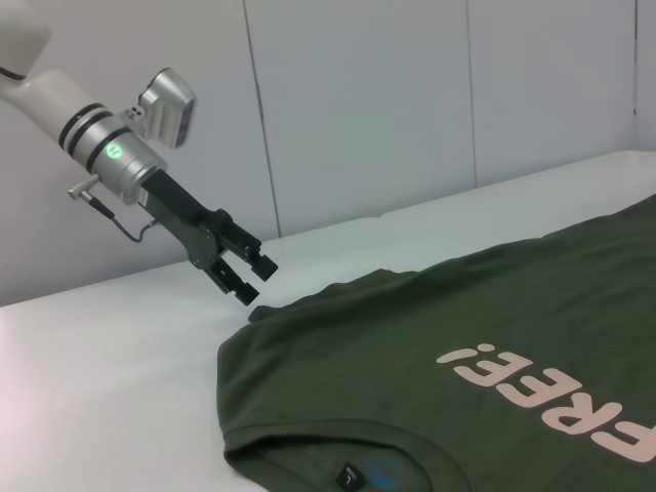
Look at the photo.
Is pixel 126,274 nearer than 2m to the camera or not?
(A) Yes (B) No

A

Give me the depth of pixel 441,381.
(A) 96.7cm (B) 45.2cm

B

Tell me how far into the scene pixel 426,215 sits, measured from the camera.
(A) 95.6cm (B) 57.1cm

A

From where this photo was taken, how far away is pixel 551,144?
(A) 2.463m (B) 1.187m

B

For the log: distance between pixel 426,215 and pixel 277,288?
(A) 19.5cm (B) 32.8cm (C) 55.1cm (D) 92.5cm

B

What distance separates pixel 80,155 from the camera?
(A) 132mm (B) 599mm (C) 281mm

B

